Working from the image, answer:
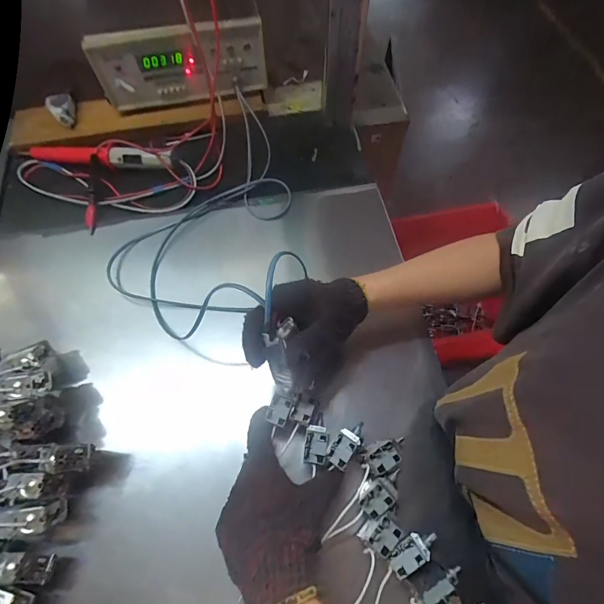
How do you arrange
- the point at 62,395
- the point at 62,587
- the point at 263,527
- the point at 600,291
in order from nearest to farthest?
the point at 600,291
the point at 263,527
the point at 62,587
the point at 62,395

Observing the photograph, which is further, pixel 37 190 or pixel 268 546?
pixel 37 190

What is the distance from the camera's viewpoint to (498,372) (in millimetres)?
329

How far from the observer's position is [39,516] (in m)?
0.36

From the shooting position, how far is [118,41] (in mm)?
558

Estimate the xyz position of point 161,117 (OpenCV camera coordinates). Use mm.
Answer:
(-266, -350, 690)

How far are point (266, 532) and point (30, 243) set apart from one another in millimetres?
548

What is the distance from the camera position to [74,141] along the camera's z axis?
666 mm

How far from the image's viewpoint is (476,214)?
1.18m

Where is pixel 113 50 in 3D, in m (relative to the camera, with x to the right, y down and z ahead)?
(-0.293, -0.391, 0.567)

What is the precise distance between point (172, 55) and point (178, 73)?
32 mm

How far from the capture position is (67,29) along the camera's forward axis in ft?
2.10

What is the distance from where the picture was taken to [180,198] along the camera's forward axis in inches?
23.79

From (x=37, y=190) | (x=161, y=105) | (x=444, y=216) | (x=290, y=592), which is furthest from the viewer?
(x=444, y=216)

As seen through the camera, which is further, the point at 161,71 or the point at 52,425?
the point at 161,71

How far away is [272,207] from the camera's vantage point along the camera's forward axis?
606mm

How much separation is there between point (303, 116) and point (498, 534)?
0.72m

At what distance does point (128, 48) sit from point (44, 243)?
333 millimetres

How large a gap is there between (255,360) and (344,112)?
0.89 metres

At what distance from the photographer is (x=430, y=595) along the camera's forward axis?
0.33 meters

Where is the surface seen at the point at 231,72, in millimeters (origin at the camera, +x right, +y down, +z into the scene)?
(-123, -399, 633)

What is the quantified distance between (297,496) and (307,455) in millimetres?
42

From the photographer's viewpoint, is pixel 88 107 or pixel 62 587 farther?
pixel 88 107
